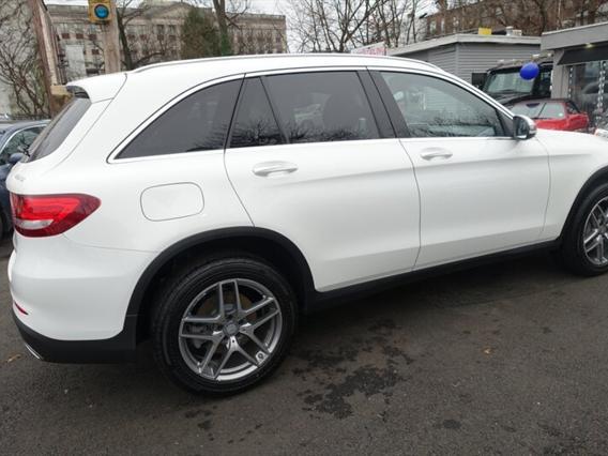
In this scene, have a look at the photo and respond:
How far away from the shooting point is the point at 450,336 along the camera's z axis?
11.0 feet

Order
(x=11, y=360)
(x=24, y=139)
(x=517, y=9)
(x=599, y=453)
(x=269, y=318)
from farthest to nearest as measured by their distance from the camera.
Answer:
(x=517, y=9) → (x=24, y=139) → (x=11, y=360) → (x=269, y=318) → (x=599, y=453)

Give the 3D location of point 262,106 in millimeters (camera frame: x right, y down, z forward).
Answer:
(-230, -678, 2810)

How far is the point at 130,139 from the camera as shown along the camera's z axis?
2484 mm

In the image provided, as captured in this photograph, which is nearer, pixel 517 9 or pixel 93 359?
pixel 93 359

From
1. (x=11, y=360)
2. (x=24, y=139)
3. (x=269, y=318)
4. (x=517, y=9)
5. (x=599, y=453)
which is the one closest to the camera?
(x=599, y=453)

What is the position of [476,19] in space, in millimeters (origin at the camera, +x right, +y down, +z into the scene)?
(10501, -12643, 30511)

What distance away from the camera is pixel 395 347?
3.27 m

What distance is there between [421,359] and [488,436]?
2.48ft

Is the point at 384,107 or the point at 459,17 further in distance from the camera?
the point at 459,17

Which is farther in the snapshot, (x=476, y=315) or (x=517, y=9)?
(x=517, y=9)

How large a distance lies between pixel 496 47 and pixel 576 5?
7361 mm

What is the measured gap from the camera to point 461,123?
11.3ft

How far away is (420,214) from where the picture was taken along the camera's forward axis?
317cm

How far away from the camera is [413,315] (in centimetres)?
372

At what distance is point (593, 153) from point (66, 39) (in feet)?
172

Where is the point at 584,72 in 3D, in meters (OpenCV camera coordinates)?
(8.78, -4.86, 15.67)

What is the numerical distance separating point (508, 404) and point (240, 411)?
4.61 ft

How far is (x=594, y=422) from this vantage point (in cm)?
242

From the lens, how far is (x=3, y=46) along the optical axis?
22.9 metres

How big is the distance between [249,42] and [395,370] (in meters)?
38.2

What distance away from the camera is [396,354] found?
125 inches

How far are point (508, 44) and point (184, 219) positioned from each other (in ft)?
71.6
